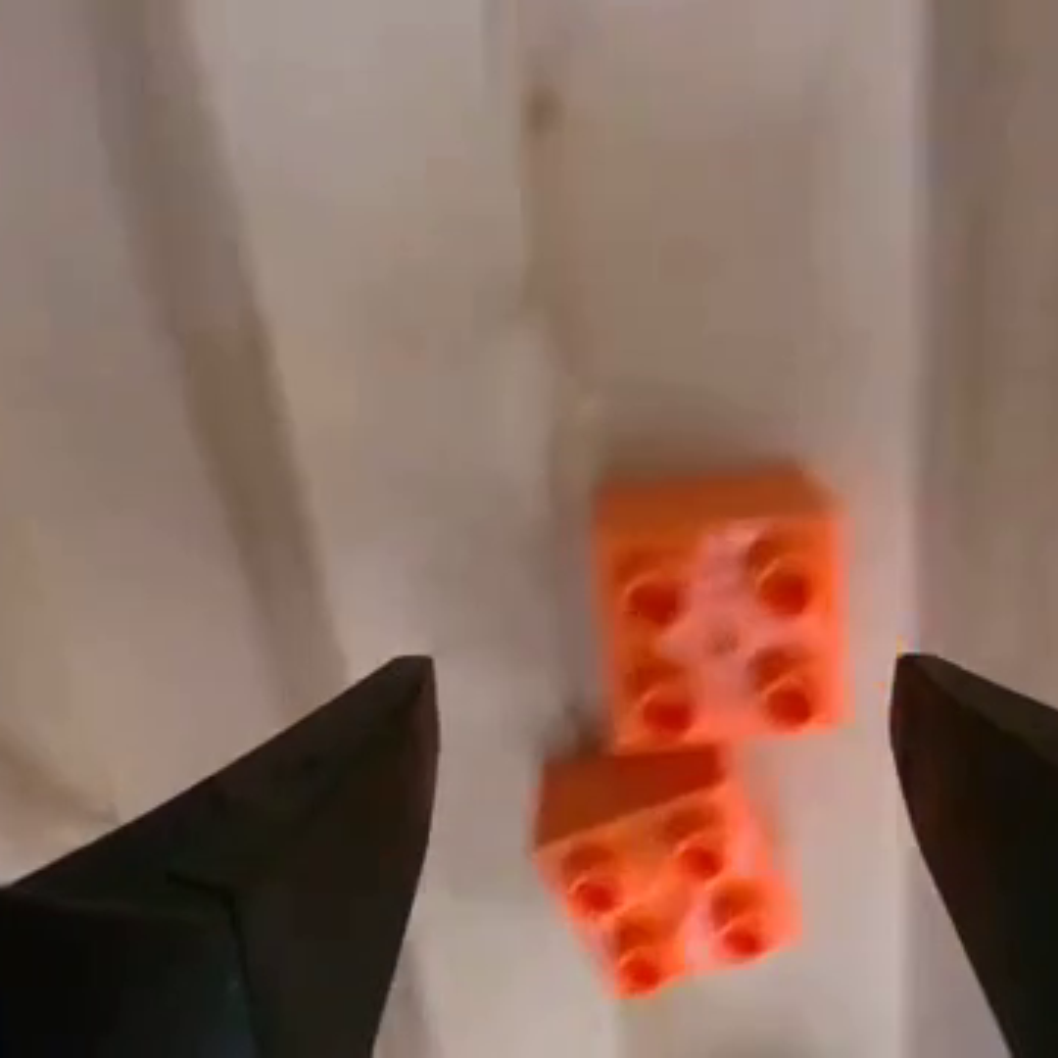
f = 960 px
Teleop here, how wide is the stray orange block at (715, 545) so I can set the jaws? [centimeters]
3.0
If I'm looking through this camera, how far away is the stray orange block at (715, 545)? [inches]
4.8
